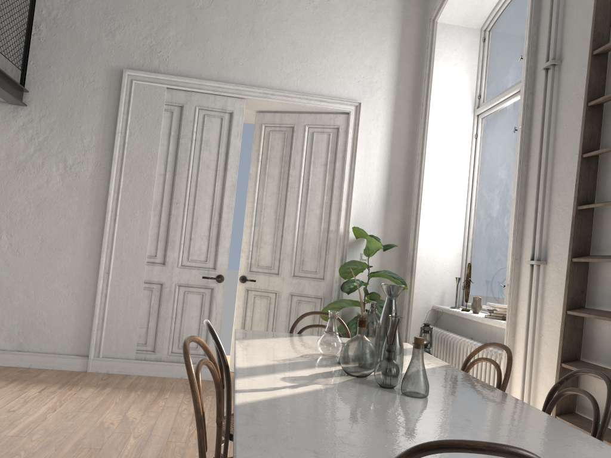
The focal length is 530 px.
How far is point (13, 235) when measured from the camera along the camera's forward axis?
499 cm

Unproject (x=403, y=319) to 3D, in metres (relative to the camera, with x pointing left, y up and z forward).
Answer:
(-0.96, -0.85, 5.19)

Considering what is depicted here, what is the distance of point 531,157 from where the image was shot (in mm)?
3247

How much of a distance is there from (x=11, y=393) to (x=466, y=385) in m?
3.53

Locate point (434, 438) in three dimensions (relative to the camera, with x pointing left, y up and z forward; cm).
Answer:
(-35, -56, 146)

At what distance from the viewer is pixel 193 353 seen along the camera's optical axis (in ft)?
17.0

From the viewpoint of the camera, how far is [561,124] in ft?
9.73

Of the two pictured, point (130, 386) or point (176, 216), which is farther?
point (176, 216)

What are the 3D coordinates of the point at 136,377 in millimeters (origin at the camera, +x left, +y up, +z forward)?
(1584, -1351, 4955)

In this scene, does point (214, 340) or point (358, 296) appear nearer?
point (214, 340)

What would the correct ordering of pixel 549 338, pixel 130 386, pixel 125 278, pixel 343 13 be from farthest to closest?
pixel 343 13 > pixel 125 278 > pixel 130 386 > pixel 549 338

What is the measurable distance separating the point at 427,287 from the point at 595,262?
8.49 feet

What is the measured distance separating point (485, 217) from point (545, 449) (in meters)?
3.65

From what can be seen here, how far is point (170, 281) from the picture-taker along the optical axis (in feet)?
17.0

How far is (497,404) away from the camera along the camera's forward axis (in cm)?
194

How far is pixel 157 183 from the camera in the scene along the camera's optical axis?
5223mm

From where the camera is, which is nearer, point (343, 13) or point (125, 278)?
point (125, 278)

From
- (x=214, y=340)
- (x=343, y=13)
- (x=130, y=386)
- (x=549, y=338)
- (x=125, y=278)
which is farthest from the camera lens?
(x=343, y=13)

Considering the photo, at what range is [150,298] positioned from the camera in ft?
17.0

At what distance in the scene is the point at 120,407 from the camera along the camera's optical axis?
13.2 ft

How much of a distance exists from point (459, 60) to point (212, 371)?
14.3ft

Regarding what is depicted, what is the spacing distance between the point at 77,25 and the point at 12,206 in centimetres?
185

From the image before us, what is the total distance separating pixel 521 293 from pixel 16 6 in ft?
16.9
